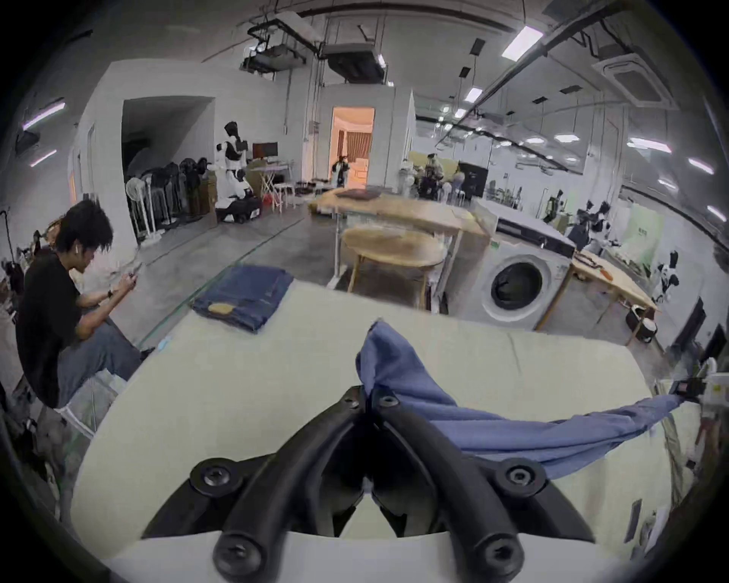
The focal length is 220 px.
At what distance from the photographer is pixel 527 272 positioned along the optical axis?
3.385 feet

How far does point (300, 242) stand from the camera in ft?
7.765

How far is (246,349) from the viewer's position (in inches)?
18.27

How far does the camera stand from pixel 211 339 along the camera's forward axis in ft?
1.514

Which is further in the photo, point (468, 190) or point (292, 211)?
point (468, 190)

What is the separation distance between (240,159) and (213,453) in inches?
138.75

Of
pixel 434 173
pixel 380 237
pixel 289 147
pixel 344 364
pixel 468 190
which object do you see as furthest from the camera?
pixel 468 190

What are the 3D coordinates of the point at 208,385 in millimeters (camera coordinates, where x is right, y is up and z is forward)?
(-342, -203, 364)

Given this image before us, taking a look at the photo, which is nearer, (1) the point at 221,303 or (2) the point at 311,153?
(1) the point at 221,303

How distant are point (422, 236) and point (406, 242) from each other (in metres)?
0.239

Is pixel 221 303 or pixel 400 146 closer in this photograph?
pixel 221 303

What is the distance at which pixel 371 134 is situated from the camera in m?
4.675

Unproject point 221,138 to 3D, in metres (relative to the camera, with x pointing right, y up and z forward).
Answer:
(-2.779, 2.990, 2.898)

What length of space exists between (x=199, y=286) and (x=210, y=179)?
3020 mm

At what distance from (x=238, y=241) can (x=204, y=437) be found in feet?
8.250

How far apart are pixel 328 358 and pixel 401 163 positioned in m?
5.824

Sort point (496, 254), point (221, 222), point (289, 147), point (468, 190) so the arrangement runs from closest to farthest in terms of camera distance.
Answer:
point (496, 254) → point (221, 222) → point (289, 147) → point (468, 190)

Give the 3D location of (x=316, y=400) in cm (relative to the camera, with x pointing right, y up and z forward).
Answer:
(-9.9, -22.0, 39.8)

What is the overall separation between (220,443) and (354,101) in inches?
258.06

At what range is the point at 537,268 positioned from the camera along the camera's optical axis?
0.986 meters

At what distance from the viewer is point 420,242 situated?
1547 millimetres

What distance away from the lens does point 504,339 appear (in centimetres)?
61.0

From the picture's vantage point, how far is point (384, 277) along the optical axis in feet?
6.149
